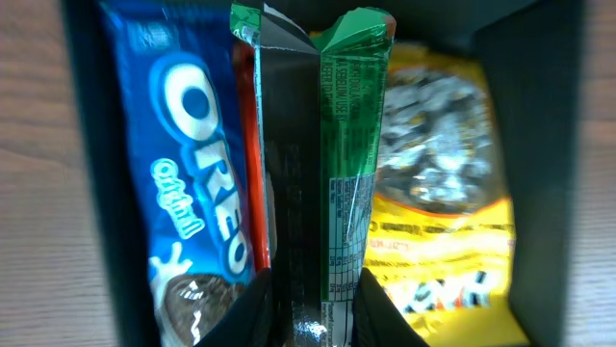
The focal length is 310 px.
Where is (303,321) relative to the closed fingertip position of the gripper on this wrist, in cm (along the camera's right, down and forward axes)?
(-0.1, 0.2, -1.9)

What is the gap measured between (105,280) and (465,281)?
0.21 metres

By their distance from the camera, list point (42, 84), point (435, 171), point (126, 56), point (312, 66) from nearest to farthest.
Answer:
point (312, 66) < point (126, 56) < point (435, 171) < point (42, 84)

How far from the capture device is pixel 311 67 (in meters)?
0.06

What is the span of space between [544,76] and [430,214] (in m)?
0.08

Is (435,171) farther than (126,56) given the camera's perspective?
Yes

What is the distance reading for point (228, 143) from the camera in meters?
0.13

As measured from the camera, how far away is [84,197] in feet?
0.60

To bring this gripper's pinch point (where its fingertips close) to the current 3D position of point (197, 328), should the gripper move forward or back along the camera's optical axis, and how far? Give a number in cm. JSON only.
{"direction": "forward", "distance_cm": 2.7}

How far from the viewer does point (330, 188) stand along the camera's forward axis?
0.07m

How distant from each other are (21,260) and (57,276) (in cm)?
2.1

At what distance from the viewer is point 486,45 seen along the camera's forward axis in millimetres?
174

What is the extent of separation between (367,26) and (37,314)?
24.9 centimetres

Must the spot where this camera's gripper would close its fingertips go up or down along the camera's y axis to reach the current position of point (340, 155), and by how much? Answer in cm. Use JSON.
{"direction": "up", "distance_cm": 3.7}

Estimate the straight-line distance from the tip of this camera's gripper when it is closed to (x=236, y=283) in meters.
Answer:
0.04

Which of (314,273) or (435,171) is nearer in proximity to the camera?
(314,273)

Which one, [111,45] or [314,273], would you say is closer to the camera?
[314,273]

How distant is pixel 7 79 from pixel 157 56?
0.12 meters

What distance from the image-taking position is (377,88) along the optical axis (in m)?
0.06

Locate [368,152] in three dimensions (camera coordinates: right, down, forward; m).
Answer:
(0.012, -0.004, 0.065)

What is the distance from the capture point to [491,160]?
6.05 inches

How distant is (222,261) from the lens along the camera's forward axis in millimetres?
123

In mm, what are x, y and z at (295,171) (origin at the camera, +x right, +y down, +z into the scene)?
(-3, -1, 65)

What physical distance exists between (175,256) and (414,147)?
0.11 meters

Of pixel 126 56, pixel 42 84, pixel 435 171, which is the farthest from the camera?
pixel 42 84

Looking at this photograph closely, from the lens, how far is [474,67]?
0.546ft

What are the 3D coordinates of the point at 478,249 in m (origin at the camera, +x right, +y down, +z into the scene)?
(0.084, 0.038, 0.155)
